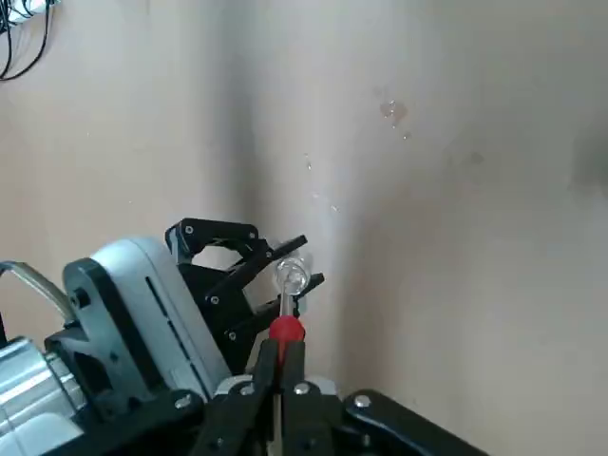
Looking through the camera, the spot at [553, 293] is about 35.8 centimetres away.
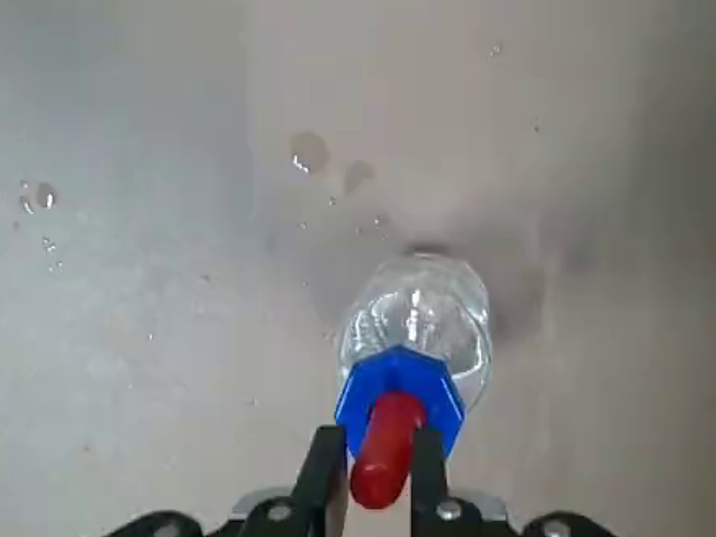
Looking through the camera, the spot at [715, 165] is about 24.3 centimetres away.
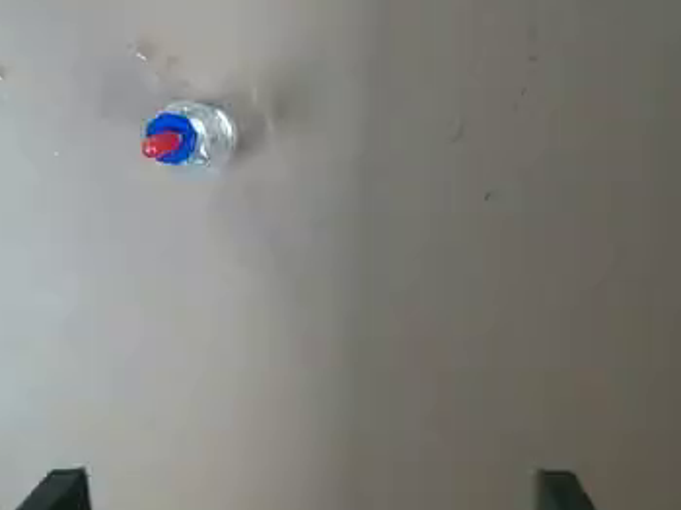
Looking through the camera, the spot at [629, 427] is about 64.0 centimetres away.
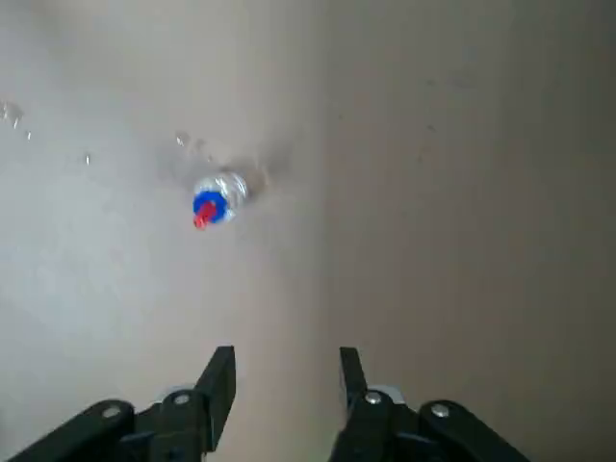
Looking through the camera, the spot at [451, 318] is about 54.8 centimetres away.
